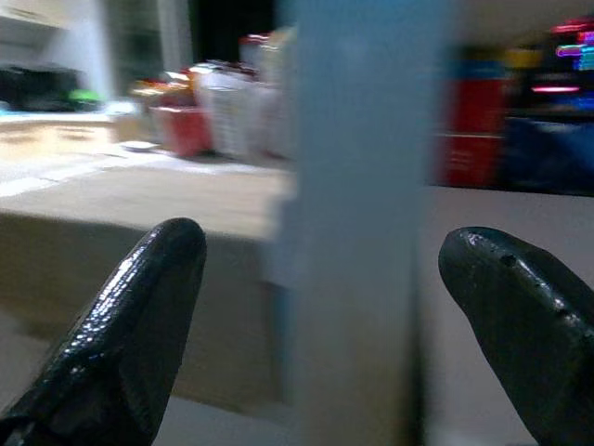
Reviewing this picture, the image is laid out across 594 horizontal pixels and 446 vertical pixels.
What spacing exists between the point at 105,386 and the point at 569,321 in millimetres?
73

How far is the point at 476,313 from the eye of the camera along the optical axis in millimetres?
87

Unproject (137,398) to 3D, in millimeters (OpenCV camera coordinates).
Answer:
(-27, 30, 63)

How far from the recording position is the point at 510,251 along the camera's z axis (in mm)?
76

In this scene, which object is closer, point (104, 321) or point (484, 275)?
point (104, 321)

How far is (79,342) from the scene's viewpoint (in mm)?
57

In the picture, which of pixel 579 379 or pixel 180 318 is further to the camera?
pixel 180 318

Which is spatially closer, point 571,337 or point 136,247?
point 571,337

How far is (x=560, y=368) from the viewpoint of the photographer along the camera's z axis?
0.062 meters

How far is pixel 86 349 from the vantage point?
56 millimetres

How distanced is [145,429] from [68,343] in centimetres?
2.1

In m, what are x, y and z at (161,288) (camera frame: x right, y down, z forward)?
(-0.025, 0.013, 0.070)

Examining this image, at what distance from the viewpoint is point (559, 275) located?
0.068 metres

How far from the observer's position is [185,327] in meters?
0.084

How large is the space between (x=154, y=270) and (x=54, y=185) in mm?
445

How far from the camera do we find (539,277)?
0.223 feet
